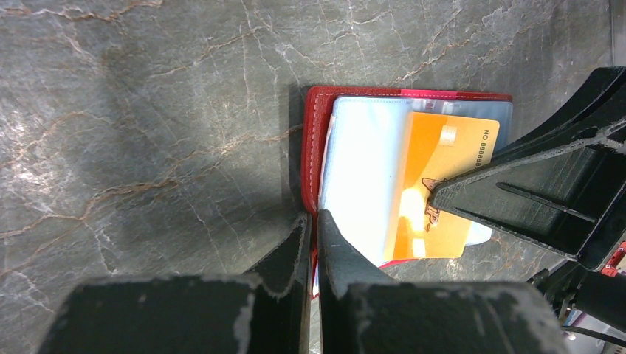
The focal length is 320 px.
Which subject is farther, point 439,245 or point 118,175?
point 439,245

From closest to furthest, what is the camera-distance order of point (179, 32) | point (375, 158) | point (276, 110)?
point (179, 32) → point (276, 110) → point (375, 158)

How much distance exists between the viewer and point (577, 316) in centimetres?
42.2

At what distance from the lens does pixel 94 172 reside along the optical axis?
0.333 feet

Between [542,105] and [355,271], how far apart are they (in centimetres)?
24.9

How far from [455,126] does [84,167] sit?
0.163 metres

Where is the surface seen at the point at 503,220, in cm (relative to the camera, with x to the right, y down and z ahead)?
(10.4, 2.4, 17.8)

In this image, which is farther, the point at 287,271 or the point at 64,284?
the point at 64,284

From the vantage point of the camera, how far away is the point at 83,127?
97 millimetres

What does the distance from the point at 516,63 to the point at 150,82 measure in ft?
0.726

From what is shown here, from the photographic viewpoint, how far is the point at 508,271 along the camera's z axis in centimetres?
30.2

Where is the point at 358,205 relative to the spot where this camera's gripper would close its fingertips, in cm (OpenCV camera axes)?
(2.2, -0.5, 1.0)

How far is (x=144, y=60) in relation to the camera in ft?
0.330

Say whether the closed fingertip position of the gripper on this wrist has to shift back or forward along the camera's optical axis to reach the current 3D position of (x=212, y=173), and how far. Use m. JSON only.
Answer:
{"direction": "back", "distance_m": 0.027}

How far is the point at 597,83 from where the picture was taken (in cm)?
17.4

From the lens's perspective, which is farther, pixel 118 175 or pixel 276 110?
pixel 276 110

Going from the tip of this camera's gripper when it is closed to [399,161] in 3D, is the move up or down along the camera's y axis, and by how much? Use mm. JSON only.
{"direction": "up", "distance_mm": 27}

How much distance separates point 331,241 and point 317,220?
0.032m

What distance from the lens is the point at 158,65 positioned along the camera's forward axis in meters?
0.103

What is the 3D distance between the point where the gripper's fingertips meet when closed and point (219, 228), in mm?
43

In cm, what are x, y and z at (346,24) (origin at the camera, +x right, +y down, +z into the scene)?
(1.2, -6.5, 13.6)

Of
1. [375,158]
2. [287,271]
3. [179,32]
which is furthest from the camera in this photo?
[375,158]

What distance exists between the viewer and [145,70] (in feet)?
0.333

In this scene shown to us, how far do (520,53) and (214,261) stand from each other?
229 millimetres

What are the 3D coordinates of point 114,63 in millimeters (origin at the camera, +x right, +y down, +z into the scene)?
(-62, -35, 97)

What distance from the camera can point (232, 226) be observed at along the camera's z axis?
133 millimetres

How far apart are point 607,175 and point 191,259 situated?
0.666 ft
